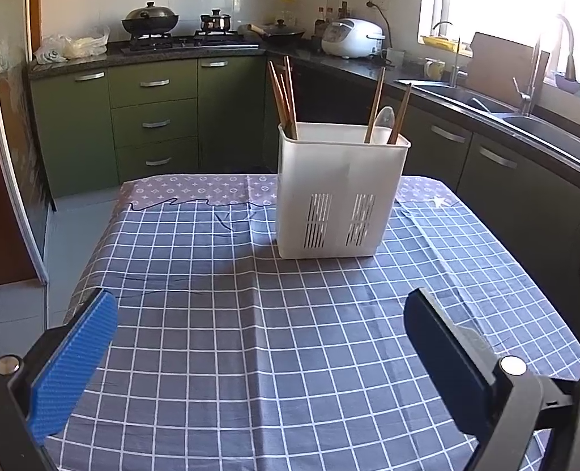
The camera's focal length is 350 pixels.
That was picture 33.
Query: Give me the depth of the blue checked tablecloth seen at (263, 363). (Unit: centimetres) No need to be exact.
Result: 31 cm.
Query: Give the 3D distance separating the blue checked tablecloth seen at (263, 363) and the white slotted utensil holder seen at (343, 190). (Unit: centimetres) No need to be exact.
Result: 20 cm.
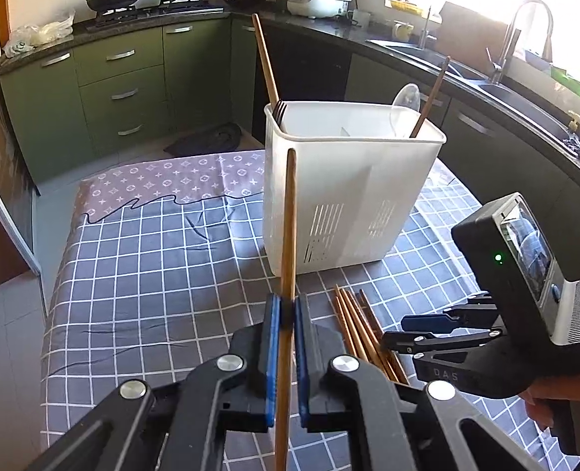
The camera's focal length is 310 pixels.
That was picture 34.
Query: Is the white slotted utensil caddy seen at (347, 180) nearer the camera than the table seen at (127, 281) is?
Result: Yes.
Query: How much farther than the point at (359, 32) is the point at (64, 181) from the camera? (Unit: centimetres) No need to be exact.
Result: 28 cm.
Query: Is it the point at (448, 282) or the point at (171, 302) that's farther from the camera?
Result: The point at (448, 282).
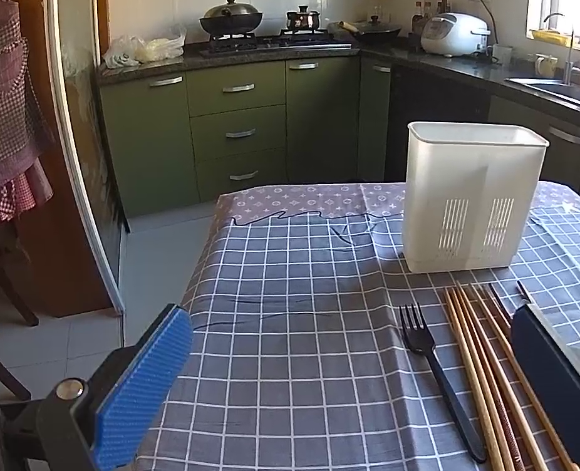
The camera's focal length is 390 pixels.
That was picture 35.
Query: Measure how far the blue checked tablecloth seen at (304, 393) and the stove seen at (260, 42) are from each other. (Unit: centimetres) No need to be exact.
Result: 189 cm.
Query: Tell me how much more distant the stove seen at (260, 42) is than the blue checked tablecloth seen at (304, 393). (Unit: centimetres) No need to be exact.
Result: 152 cm.
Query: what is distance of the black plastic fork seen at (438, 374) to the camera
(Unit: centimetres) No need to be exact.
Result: 29 cm.
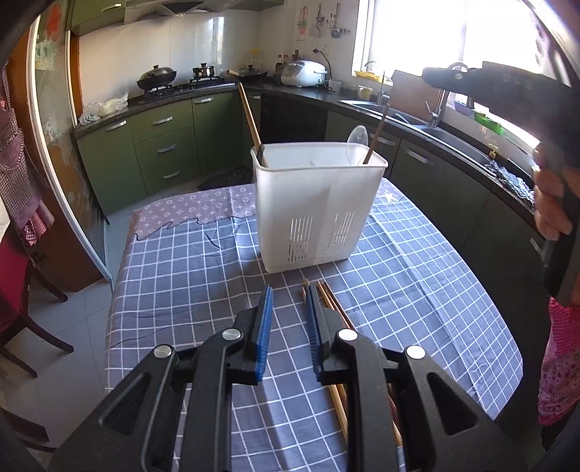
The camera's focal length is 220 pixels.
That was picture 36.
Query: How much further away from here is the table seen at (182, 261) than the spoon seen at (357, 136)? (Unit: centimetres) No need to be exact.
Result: 7 cm.
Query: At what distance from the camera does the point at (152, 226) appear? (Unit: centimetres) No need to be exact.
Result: 36 cm.
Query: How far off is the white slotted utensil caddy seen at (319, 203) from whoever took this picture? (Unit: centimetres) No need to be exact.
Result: 23 cm.
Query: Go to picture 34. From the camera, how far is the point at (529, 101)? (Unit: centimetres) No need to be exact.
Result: 82 cm.
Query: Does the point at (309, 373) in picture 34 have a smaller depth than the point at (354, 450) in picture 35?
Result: Yes.
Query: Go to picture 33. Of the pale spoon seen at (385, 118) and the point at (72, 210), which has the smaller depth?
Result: The pale spoon seen at (385, 118).
